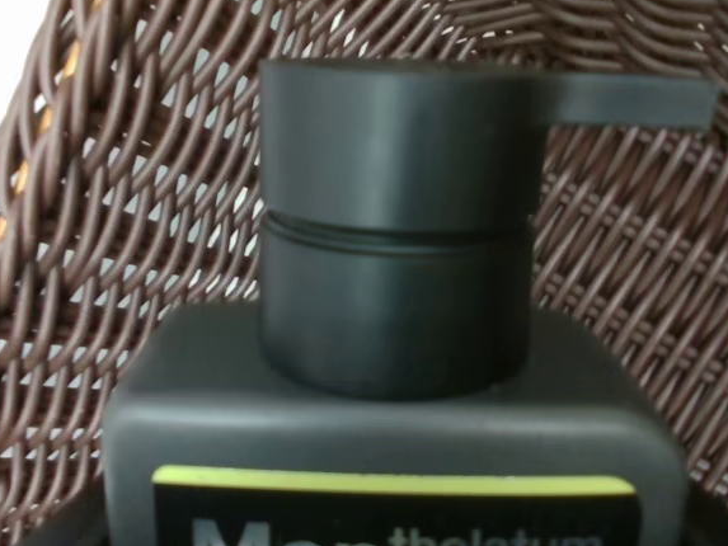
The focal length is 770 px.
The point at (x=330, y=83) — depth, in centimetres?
7.1 cm
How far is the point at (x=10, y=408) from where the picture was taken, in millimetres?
175 mm
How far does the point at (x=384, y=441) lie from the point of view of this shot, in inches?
3.0 in
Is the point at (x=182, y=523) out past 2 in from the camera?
yes
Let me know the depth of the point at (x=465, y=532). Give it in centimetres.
7.8 cm
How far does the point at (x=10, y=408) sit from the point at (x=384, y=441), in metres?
0.129 m
